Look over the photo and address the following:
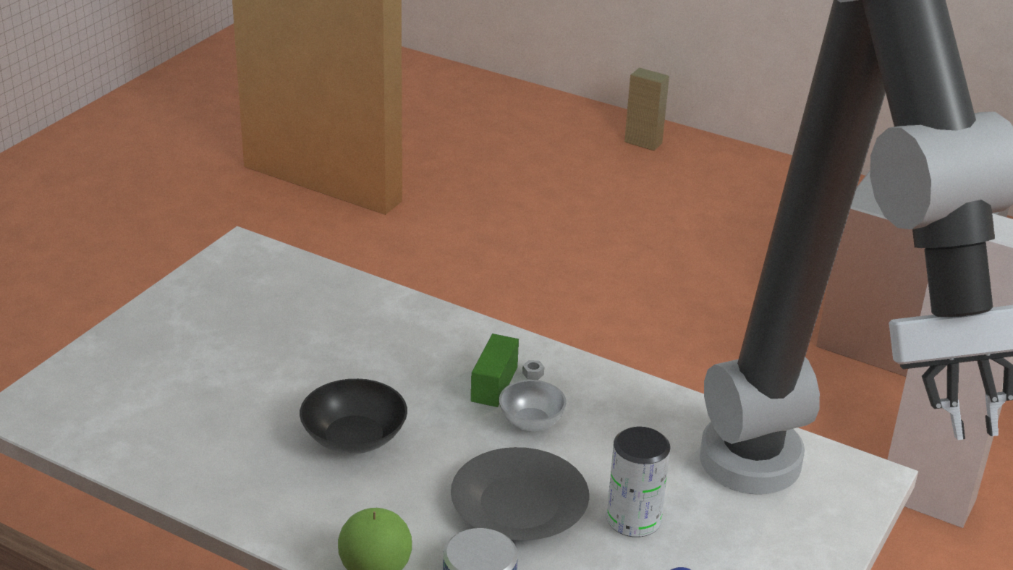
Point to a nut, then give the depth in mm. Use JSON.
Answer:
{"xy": [533, 369], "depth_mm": 2043}

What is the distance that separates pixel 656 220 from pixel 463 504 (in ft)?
7.603

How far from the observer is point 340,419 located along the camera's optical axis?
1955 millimetres

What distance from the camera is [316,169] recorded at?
4.066 m

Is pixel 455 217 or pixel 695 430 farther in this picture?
pixel 455 217

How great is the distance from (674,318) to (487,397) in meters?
1.735

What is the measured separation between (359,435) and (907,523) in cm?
156.3

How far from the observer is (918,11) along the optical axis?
141.1 centimetres

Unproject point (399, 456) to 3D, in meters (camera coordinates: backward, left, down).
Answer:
(-1.906, 0.135, 0.216)

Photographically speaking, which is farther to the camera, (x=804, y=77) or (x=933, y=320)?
(x=804, y=77)

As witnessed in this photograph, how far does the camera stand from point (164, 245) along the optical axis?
12.666ft

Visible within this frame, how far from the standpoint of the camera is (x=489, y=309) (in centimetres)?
367.4

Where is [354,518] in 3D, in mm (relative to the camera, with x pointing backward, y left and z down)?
(-1704, 171, 263)

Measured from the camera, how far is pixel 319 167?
4.057 m

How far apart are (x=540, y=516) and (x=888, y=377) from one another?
188.5 centimetres

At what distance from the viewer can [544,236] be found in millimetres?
3961

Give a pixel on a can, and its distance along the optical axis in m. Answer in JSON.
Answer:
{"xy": [637, 481], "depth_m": 1.745}

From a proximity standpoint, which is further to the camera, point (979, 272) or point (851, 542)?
point (851, 542)

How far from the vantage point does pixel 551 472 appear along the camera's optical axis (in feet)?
6.146
